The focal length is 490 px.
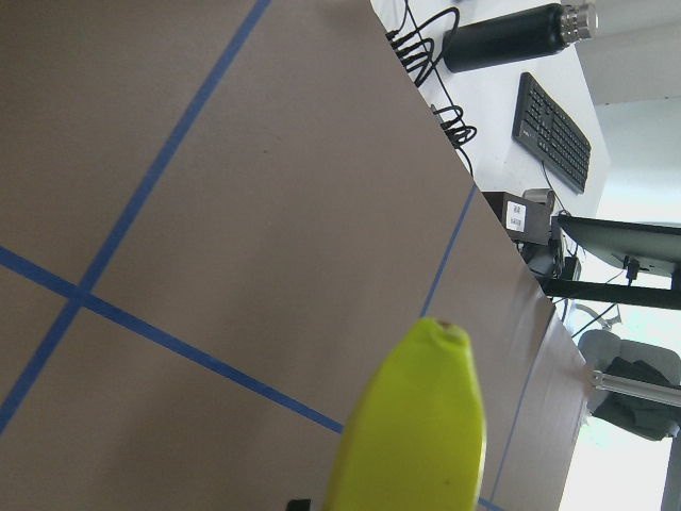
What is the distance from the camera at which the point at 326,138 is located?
0.50 meters

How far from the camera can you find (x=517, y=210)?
0.94 metres

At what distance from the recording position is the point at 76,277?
0.34m

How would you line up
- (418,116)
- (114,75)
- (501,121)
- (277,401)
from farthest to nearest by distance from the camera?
(501,121) → (418,116) → (277,401) → (114,75)

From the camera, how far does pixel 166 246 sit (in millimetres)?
388

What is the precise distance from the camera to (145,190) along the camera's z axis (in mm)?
372

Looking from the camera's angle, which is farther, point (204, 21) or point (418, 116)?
point (418, 116)

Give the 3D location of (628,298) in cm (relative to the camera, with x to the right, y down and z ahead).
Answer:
(60.1, 8.6, 103.0)

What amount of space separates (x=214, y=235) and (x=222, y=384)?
133mm

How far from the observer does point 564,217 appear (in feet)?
2.95

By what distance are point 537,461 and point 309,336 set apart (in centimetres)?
74.9

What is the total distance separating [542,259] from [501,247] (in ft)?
1.09

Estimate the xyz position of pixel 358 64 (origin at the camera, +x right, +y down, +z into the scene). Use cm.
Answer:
(1.9, -20.6, 52.7)

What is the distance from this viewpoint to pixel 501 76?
3.203 ft

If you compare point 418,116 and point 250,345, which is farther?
point 418,116

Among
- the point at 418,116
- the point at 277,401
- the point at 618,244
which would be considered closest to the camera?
the point at 277,401

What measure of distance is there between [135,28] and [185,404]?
0.966ft

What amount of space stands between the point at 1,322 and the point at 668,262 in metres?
1.05

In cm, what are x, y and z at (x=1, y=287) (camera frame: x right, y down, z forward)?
(-21.3, 1.9, 31.0)

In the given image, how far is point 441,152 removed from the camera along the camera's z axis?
2.159 ft

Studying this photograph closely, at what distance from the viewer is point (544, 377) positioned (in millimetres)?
1001

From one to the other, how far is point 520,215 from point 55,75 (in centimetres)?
82.0

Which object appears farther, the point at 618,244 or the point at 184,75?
the point at 618,244
